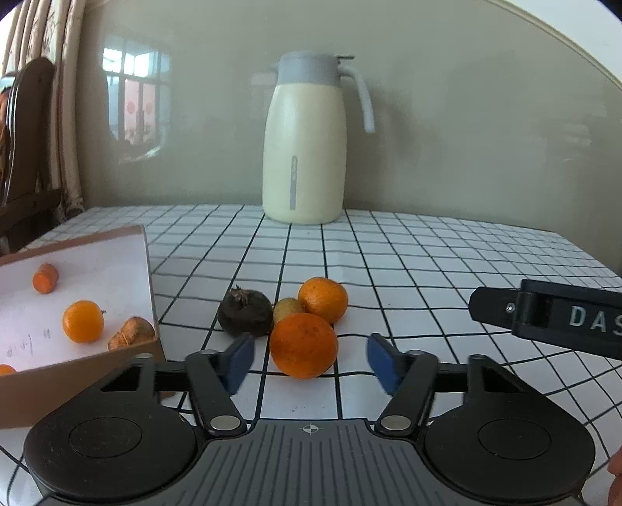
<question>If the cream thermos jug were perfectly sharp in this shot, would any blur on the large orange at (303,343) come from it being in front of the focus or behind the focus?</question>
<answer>In front of the focus.</answer>
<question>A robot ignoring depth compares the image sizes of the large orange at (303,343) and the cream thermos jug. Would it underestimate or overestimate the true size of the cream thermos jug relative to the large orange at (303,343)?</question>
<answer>Underestimate.</answer>
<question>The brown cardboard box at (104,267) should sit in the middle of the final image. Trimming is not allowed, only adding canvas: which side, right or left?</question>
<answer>Left.</answer>
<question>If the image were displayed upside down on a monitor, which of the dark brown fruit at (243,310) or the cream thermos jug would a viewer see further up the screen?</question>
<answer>The dark brown fruit.</answer>
